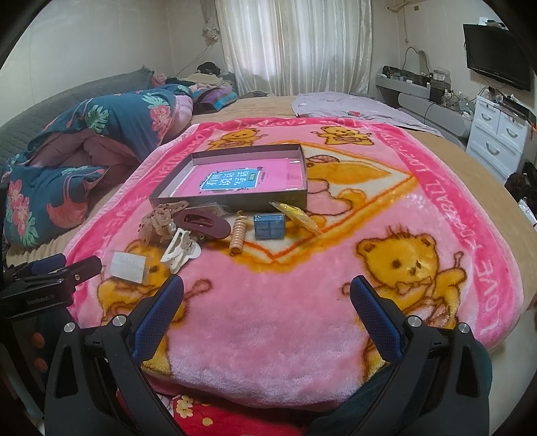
Relative to the camera, the sheer beige scrunchie sits at a depth of 28cm.
Side to side, the width of the small blue box at pixel [269, 226] is about 4cm.
Between the small blue box at pixel [269, 226] and the shallow grey box at pixel [304, 168], the object deeper in the scene is the shallow grey box.
The maroon hair clip at pixel [203, 221] lies at a distance from the yellow packet at pixel [297, 216] of about 14cm.
